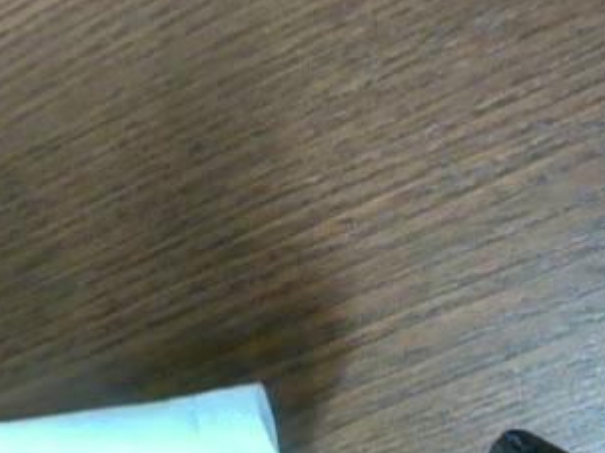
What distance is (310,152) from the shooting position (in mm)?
134

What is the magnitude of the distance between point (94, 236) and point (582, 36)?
103 mm

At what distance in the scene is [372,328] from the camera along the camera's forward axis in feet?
0.441

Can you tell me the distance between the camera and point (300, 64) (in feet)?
0.439

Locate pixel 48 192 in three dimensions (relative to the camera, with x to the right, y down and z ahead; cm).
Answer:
(-5.5, -0.7, 13.5)

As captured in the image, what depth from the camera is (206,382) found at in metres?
0.135

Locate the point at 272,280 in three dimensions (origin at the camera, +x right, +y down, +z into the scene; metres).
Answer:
(-0.007, 0.011, 0.134)

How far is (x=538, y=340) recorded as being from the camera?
134 millimetres

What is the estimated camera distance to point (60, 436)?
5.35 inches

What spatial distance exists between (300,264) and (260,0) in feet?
0.180

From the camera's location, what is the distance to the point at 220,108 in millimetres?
134

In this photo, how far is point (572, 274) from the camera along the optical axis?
134mm

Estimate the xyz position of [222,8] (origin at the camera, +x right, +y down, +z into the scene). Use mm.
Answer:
(-17, -45, 134)

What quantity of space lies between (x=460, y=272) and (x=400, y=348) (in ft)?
0.062

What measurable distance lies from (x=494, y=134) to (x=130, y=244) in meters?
0.076

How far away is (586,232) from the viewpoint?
0.133 meters

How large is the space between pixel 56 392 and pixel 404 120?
3.67 inches
